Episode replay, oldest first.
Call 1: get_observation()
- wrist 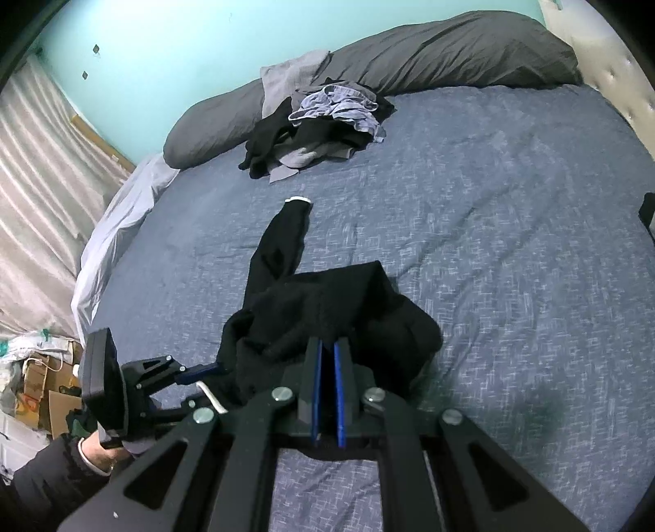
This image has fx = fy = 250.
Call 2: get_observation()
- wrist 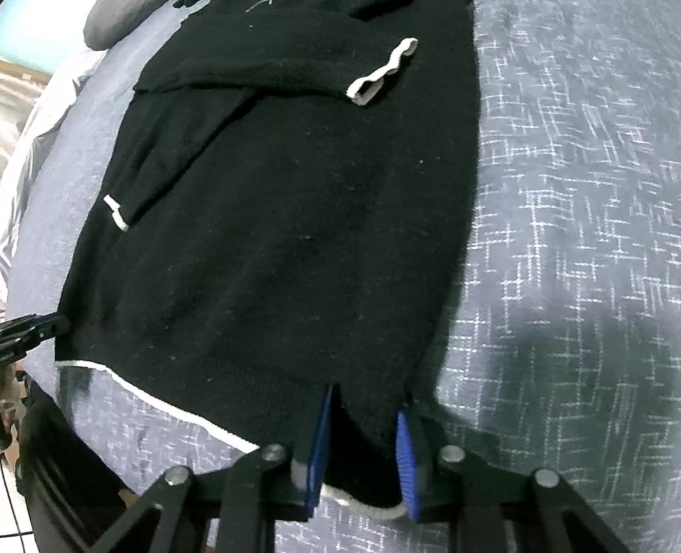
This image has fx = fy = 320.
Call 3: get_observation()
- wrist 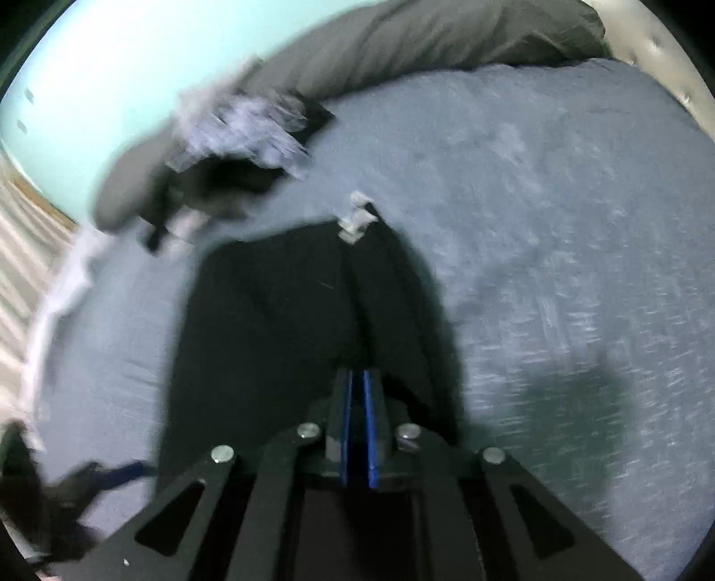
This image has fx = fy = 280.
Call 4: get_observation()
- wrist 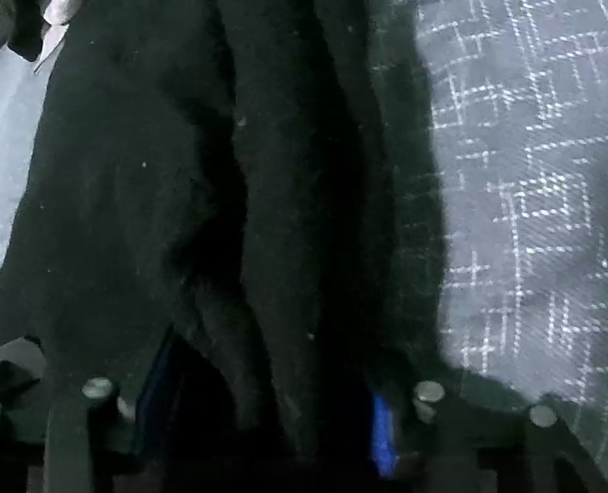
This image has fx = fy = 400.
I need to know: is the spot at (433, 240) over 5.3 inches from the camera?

No

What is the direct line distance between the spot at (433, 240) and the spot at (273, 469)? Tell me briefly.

Looks like 2.7 inches.

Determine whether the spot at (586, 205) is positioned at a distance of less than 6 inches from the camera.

Yes

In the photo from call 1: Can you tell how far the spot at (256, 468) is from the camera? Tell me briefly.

1.9 inches or so.

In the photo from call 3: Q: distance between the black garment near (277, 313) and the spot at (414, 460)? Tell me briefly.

I get 4.9 inches.

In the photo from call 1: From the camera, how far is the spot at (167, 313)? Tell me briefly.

The camera is 20.2 inches from the spot at (167, 313).

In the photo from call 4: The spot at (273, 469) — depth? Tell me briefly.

The camera is 3.3 inches from the spot at (273, 469).

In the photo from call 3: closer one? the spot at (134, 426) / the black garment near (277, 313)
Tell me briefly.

The black garment near (277, 313) is in front.

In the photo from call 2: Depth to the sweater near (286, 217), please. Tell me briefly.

Roughly 6.5 inches.

